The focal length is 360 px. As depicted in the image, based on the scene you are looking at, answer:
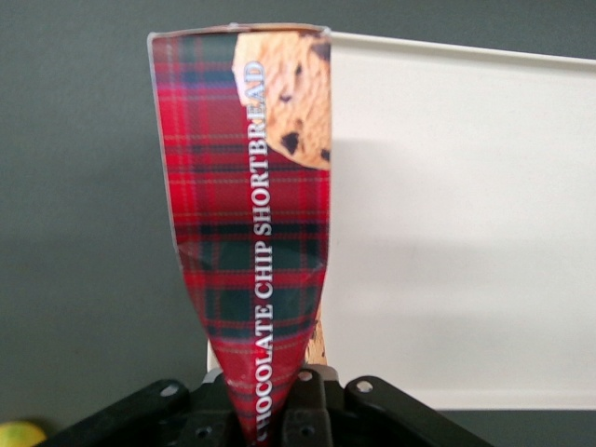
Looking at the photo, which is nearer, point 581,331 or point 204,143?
point 204,143

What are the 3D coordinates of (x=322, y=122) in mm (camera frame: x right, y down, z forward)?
(5, -25, 86)

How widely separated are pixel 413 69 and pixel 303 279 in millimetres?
218

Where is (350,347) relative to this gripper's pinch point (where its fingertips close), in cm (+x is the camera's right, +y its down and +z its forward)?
(5.1, 4.1, 11.9)

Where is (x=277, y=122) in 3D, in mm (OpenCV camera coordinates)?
(-6, -25, 84)

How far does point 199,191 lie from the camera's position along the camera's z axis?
87mm

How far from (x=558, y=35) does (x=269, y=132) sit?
28.9cm

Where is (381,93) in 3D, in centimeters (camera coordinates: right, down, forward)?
(5.7, -9.5, 25.4)

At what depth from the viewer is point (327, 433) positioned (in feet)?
0.275

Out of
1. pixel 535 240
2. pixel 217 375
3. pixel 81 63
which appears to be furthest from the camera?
pixel 535 240

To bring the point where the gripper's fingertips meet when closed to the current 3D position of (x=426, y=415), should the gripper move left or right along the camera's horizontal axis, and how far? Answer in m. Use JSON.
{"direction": "right", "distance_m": 0.045}

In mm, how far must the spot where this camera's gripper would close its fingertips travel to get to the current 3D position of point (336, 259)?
117

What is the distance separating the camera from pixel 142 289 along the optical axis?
0.261 m

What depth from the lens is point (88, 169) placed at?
0.805 feet

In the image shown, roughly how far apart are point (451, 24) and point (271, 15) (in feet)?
0.415

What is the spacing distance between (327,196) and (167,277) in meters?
0.205

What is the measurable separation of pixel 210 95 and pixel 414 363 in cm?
27.4

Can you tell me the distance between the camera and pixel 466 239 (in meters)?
0.277

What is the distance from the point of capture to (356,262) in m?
0.272

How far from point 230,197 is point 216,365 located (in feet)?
0.721

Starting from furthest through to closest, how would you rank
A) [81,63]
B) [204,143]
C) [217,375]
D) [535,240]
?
1. [535,240]
2. [81,63]
3. [217,375]
4. [204,143]

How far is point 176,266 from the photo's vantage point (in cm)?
26.1

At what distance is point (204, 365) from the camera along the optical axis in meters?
0.275

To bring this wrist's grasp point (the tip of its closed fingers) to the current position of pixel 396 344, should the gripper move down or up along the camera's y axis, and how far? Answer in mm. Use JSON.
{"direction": "down", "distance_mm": 39}

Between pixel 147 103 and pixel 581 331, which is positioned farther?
pixel 581 331

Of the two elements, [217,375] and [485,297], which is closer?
[217,375]

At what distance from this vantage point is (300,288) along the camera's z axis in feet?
0.307
